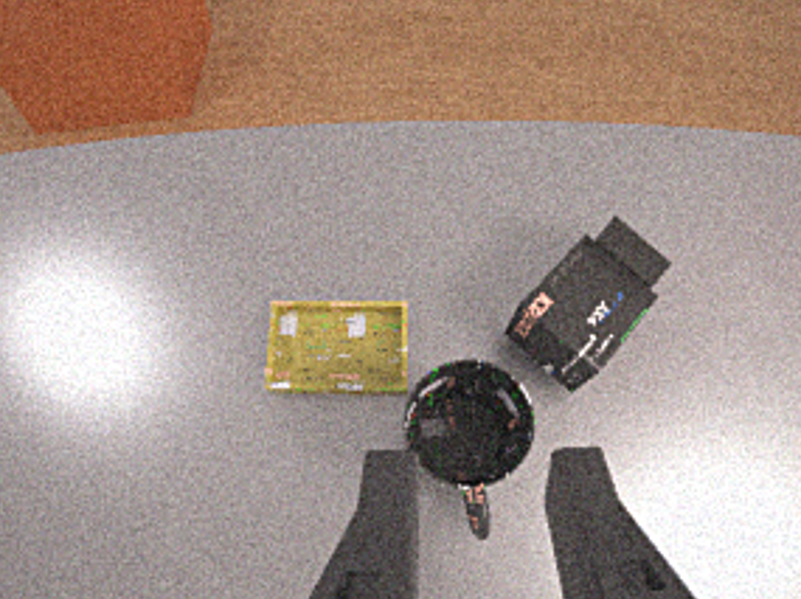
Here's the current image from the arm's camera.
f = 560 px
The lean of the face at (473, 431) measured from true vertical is 90 degrees.
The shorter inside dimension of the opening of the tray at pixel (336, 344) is 69 mm.
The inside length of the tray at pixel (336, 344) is 110 mm.
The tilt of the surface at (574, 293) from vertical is 90 degrees.
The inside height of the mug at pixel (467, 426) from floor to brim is 91 mm.
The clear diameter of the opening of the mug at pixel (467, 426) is 87 mm.
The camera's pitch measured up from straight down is 22 degrees.
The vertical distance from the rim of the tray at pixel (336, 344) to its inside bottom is 14 mm.
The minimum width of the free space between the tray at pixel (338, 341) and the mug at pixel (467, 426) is 16 mm.
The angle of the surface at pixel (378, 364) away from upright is 90 degrees.
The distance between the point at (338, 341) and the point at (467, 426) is 132 mm.
